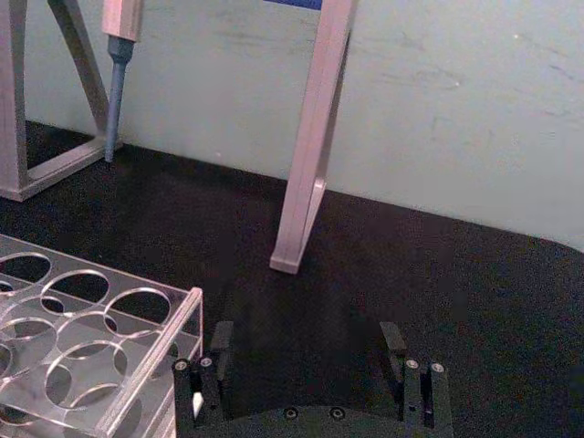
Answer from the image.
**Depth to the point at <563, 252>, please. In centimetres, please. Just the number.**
42.4

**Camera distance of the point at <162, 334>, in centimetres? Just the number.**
16.4

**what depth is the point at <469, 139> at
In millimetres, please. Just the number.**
405

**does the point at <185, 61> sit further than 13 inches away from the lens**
yep

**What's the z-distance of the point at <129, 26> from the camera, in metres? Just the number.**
0.264

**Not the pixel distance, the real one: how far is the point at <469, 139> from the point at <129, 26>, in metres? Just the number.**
0.356

